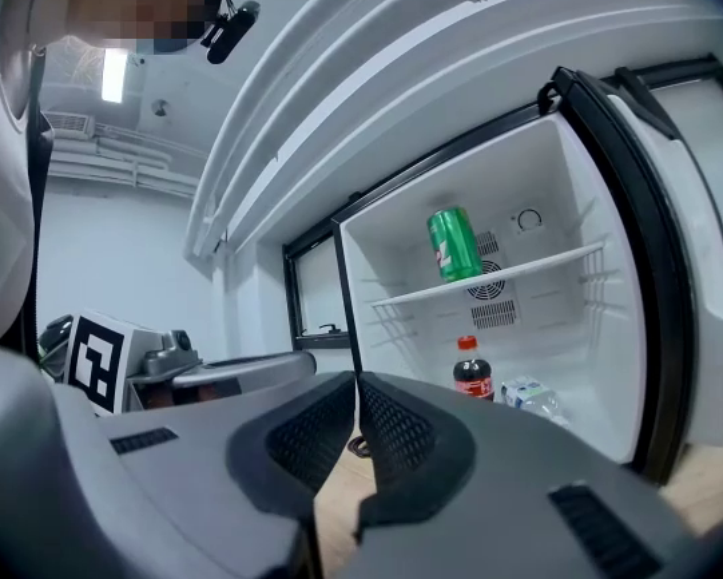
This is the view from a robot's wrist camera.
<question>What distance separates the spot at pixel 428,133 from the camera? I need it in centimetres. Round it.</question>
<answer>roughly 77cm</answer>
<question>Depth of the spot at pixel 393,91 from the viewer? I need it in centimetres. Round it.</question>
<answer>roughly 71cm</answer>
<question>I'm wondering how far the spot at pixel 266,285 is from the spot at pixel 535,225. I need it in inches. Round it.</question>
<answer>roughly 68in</answer>
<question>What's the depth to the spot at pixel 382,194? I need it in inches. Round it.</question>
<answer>roughly 12in</answer>
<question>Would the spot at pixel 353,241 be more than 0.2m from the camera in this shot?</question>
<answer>yes</answer>
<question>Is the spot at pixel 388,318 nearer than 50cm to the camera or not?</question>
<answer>yes</answer>
